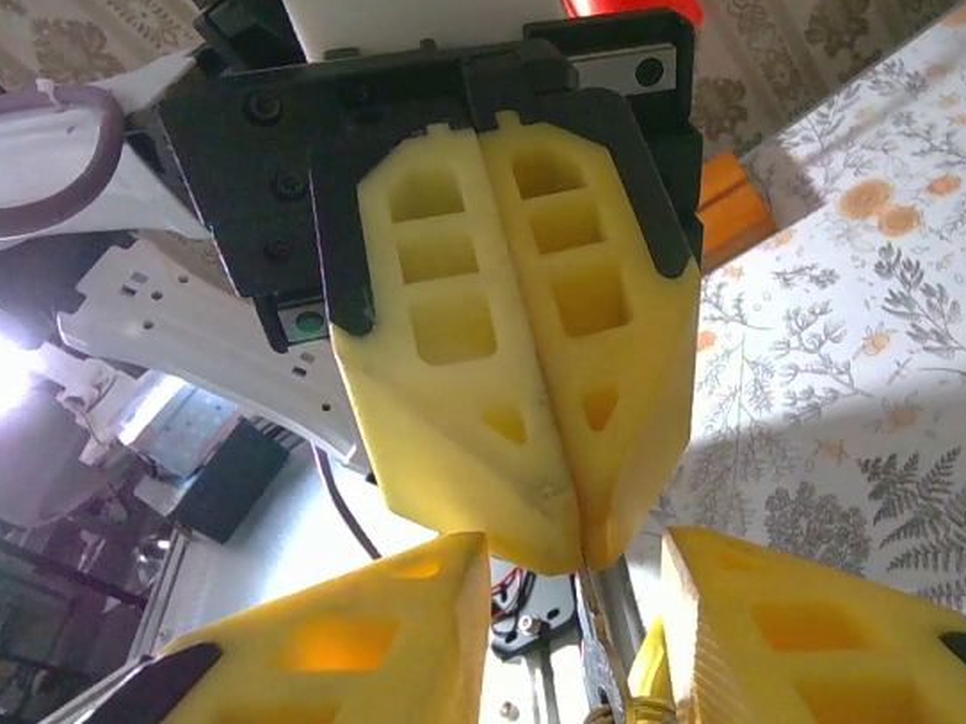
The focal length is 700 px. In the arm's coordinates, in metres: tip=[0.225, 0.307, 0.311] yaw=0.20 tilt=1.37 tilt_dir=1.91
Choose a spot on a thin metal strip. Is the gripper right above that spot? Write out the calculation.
Thin metal strip: at (593, 637)
Spot straight below the gripper: (576, 561)
Error right in the picture ≈ -0.003 m
Error up in the picture ≈ -0.006 m
Picture right, in the arm's axes = (cos(yaw), sin(yaw)) = (cos(0.20), sin(0.20)) = (0.980, 0.199)
Picture up, in the arm's axes = (-sin(yaw), cos(yaw)) = (-0.199, 0.980)
Move = error right · picture right + error up · picture up = -0.003 · (0.980, 0.199) + (-0.006) · (-0.199, 0.980) = (-0.002, -0.006) m
Goal = tip + move = (0.225, 0.307) + (-0.002, -0.006) = (0.223, 0.301) m
Length of the move = √((-0.002)² + (-0.006)²) = 0.006 m
Lined up (within 0.02 m)? 0.006 < 0.02, so yes
